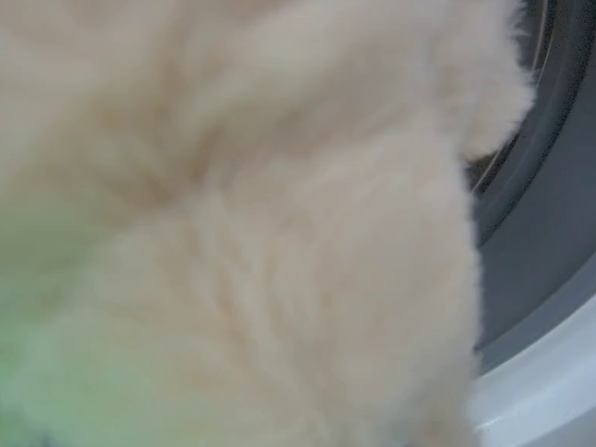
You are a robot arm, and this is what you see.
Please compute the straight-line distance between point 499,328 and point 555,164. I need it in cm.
~9 centimetres
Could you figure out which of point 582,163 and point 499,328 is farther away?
point 499,328
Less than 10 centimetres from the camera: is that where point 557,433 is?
no
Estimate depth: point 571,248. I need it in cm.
~17 centimetres
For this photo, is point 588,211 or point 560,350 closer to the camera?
point 588,211
